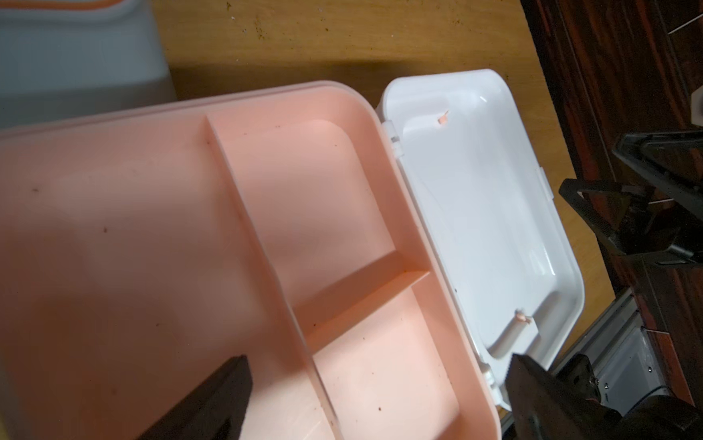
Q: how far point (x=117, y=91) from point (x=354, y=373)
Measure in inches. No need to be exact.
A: Approximately 7 inches.
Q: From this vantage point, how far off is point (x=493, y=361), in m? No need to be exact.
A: Approximately 0.17 metres.
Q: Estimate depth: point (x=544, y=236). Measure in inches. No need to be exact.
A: Approximately 9 inches.
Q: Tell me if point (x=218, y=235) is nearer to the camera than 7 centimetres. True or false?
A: False.
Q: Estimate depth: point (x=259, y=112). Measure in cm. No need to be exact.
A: Approximately 13 centimetres.
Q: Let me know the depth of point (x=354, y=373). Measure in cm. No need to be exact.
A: Approximately 14 centimetres.
